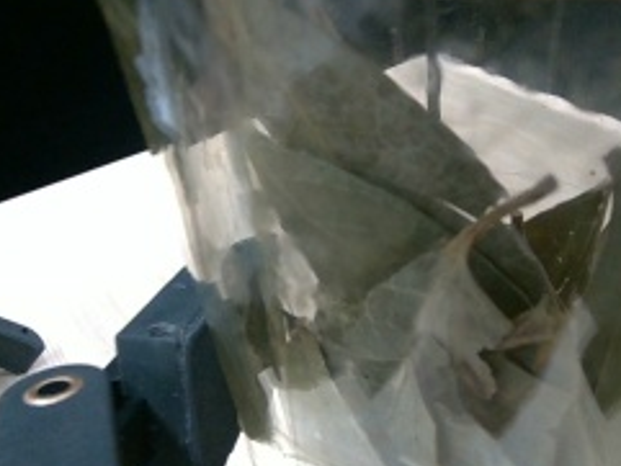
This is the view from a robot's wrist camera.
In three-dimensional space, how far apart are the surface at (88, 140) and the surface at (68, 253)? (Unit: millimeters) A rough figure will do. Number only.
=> 895
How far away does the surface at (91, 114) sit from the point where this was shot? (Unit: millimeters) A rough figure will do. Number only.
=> 1169
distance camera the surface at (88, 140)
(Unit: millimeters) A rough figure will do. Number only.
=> 1196
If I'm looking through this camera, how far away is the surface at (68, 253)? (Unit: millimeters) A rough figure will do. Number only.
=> 371
